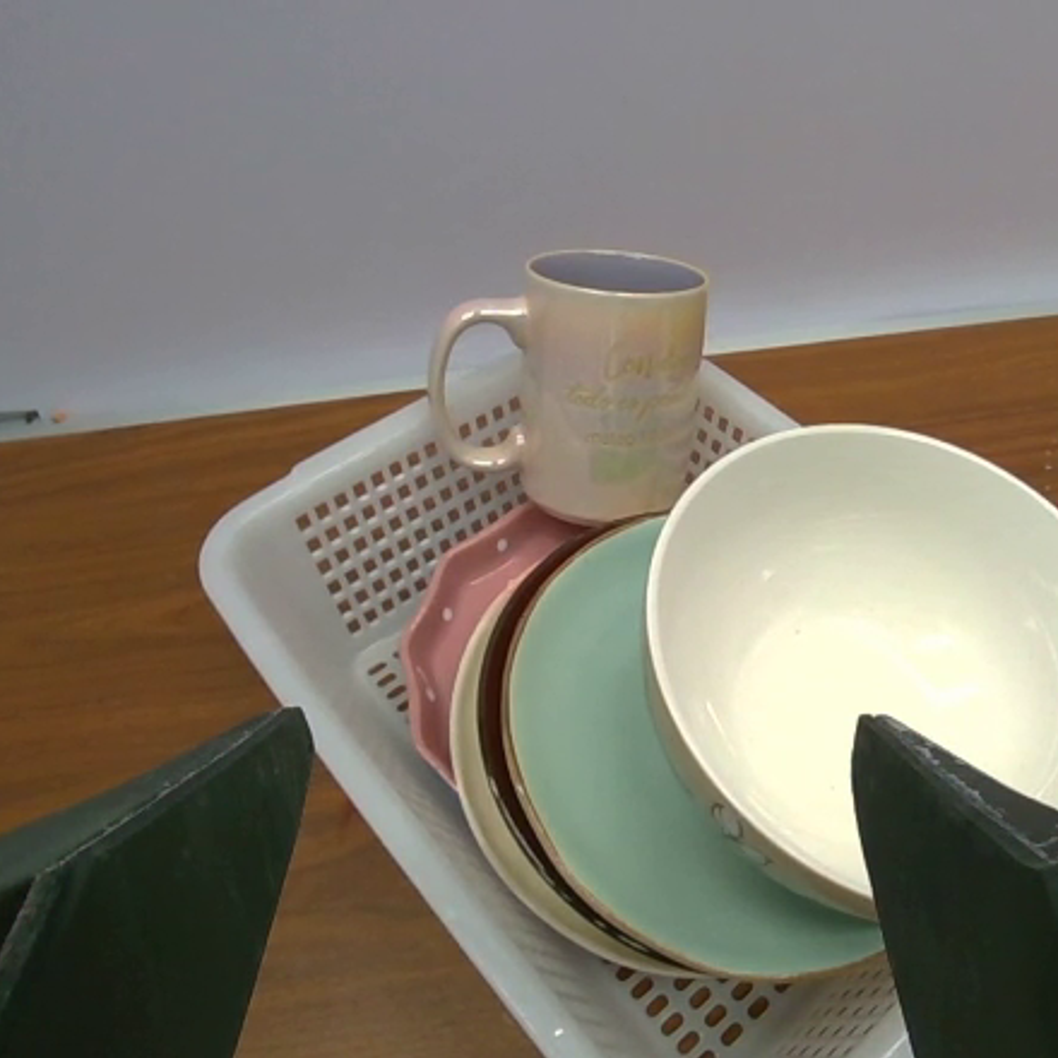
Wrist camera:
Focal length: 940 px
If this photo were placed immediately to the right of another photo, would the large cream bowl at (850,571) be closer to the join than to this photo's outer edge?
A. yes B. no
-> B
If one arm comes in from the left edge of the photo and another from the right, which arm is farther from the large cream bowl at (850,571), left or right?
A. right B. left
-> B
